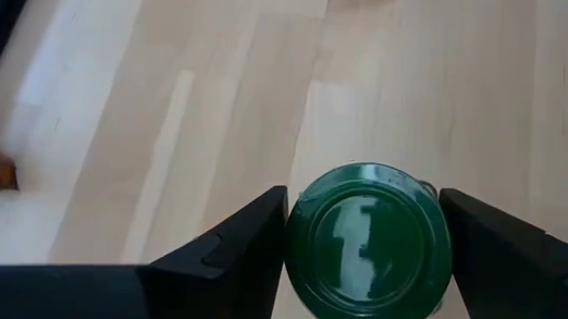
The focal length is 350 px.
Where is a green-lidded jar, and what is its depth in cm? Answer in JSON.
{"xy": [367, 230], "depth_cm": 9.1}
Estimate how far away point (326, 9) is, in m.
0.250
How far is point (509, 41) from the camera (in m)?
0.230
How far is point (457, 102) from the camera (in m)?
0.222
